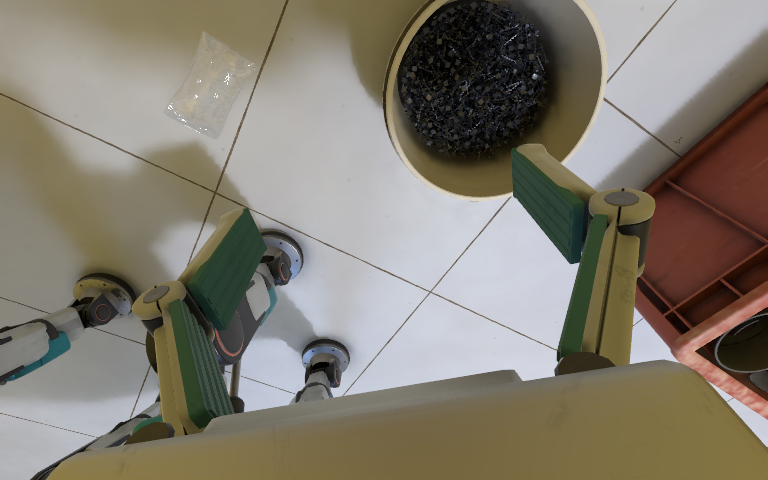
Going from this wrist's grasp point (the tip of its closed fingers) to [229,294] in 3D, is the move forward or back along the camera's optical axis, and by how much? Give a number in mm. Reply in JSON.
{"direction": "back", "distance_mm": 25}

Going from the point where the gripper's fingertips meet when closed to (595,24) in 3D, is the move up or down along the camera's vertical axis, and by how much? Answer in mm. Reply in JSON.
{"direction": "up", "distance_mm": 169}

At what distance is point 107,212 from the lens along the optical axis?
0.58 m

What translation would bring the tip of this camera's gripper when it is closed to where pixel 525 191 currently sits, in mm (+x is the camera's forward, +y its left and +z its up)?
(-16, -61, 6)

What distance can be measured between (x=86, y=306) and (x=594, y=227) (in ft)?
2.46

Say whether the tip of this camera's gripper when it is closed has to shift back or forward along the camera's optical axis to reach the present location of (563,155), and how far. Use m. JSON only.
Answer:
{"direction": "forward", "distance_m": 0.212}

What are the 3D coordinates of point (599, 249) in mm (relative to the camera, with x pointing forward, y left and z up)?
(96, -56, -2)

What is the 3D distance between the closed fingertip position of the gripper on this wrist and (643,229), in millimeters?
101

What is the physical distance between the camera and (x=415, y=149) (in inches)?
17.09

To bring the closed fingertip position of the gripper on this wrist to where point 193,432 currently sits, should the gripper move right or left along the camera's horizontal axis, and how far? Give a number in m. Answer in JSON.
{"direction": "left", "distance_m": 0.041}

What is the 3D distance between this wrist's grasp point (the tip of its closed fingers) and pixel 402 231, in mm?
439

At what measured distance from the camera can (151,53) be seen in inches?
18.28

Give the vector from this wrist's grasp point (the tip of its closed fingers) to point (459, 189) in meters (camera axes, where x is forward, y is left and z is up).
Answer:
(0.239, -0.086, 0.041)

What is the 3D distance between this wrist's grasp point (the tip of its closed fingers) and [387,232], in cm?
43.8

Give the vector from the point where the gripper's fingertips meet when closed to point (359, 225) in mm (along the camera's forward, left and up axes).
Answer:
(430, 38, 9)

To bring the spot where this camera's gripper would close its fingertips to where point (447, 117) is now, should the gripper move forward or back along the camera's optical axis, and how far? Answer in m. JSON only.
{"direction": "forward", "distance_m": 0.283}

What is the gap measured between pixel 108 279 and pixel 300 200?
0.37 meters

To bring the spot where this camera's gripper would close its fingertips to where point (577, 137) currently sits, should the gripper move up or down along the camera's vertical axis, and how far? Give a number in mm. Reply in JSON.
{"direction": "up", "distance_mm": 89}

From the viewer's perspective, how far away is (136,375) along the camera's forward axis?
79.3 centimetres
